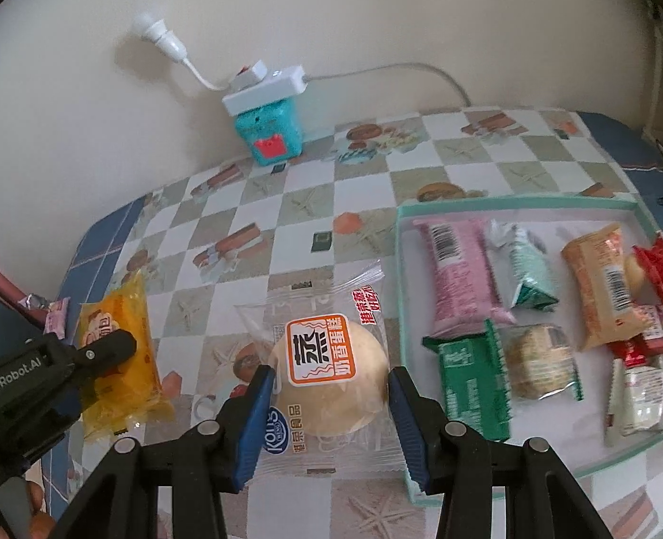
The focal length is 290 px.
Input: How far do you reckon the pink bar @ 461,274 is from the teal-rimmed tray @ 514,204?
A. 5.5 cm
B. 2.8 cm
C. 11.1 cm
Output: C
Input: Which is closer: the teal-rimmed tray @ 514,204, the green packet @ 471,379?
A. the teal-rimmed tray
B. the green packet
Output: B
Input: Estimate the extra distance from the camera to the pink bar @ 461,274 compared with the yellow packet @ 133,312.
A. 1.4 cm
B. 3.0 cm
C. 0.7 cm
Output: B
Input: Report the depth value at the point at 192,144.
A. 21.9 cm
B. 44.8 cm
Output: B
